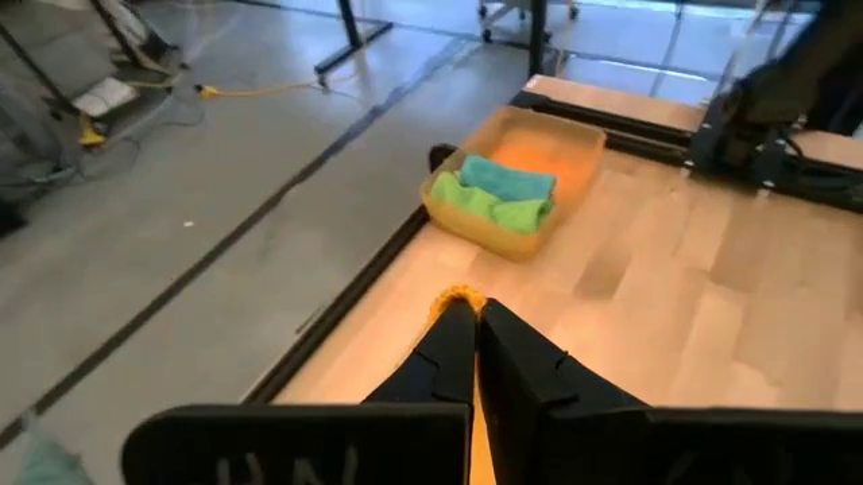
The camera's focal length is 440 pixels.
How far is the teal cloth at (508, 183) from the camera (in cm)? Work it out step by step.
Physical span ≈ 13.9 cm
Edges: (462, 171), (550, 194)
Apparent span = sqrt((550 - 462)^2 + (194 - 171)^2) = 91 px
Distance from the camera = focal length * physical span / apparent span = 440 * 13.9 / 91 = 67.2 cm
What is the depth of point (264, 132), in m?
2.40
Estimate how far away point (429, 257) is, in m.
0.63
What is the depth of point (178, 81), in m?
2.90
